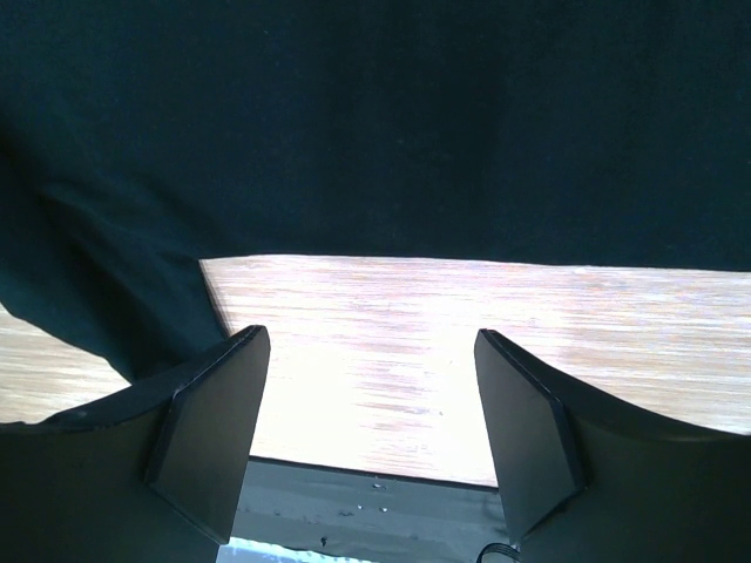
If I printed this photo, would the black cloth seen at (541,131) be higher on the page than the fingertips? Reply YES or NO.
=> YES
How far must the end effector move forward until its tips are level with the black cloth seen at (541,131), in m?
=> 0.070
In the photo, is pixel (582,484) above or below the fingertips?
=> below
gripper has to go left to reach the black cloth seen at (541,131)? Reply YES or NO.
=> NO
